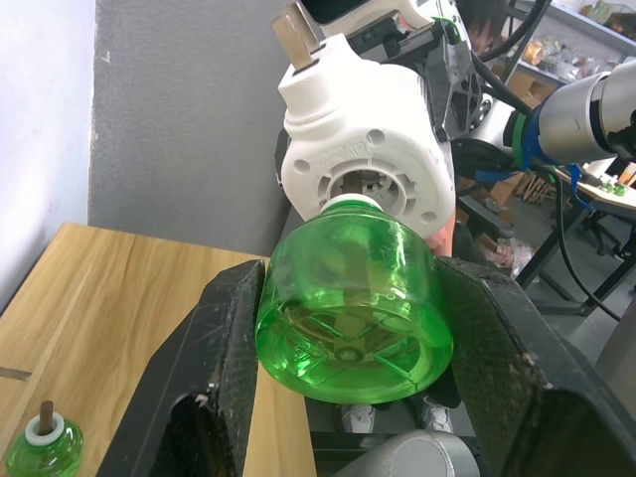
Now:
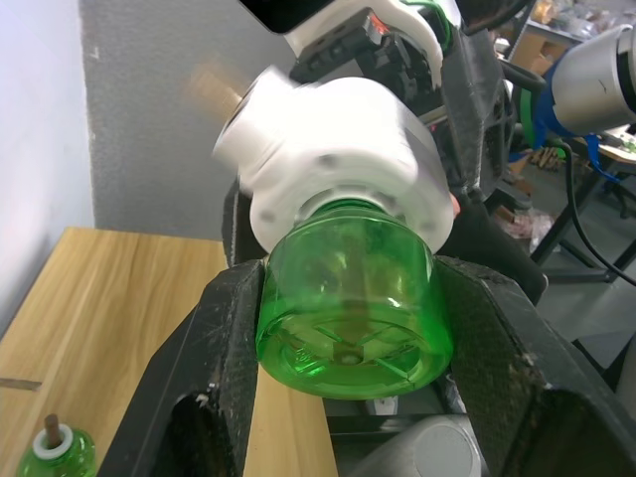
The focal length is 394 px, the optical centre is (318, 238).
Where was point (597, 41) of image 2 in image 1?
[579, 84]
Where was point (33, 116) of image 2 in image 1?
[46, 112]
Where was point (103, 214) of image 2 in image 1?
[98, 213]
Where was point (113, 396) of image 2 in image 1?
[102, 390]
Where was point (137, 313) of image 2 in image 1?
[130, 311]
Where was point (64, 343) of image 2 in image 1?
[56, 335]
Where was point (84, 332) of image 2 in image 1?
[77, 326]
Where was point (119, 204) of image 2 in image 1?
[114, 204]
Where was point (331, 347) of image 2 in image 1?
moved
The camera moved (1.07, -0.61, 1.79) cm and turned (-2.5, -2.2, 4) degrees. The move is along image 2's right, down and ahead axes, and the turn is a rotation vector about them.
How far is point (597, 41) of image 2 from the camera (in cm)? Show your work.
Match in image 1: (579, 84)
Lens distortion: small
Corrected for the turn = (579, 84) rotated by (2.5, 2.2, -4) degrees = (594, 40)
Shift in x = 594 - 597 = -3 px, too small to triangulate
Estimated depth ≈ 26.5 cm
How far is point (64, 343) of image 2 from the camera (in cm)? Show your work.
Match in image 1: (56, 335)
Lens distortion: small
Corrected for the turn = (56, 335) rotated by (2.5, 2.2, -4) degrees = (86, 332)
Shift in x = 86 - 64 = 22 px
Pixels from centre = 86 - 318 = -232 px
Depth = (focal length * move right - pixels from centre * move ahead) / shift = (394 * 1.07 - (-232) * 1.79) / 22 = (421.58 - (-415.28)) / 22 = 836.86 / 22 = 38.0 cm
